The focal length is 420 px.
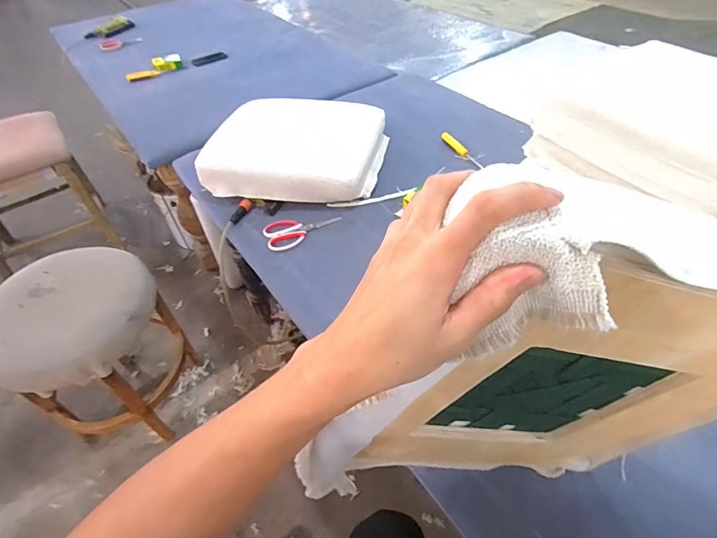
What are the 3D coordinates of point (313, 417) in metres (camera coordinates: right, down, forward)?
(-0.026, 0.087, 0.255)

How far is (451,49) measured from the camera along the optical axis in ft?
7.40

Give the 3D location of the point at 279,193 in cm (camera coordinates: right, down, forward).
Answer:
(-19.9, -19.7, 108.4)

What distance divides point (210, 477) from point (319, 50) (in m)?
1.92

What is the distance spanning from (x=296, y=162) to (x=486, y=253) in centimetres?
102.9

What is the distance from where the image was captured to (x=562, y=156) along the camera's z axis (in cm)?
92.4

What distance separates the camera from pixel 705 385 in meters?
0.42

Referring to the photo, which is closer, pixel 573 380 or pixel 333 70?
pixel 573 380

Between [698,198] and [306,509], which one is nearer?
[698,198]

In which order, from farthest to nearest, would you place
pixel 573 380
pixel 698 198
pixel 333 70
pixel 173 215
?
pixel 173 215 → pixel 333 70 → pixel 698 198 → pixel 573 380

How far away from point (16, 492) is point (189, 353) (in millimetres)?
654

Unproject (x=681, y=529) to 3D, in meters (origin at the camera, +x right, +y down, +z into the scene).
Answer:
(0.454, 0.364, 0.590)

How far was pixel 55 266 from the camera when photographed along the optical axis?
1.35 metres

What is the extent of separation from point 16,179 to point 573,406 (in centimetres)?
224.4

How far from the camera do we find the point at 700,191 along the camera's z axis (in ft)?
2.41

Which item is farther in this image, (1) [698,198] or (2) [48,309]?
(2) [48,309]

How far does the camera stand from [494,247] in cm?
23.1

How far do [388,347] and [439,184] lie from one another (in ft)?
0.36

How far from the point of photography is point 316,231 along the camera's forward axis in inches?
41.16

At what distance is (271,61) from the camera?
1.87m

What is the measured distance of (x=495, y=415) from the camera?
514mm

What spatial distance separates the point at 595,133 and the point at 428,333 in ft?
2.79

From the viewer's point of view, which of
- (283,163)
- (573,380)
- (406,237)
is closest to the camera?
(406,237)
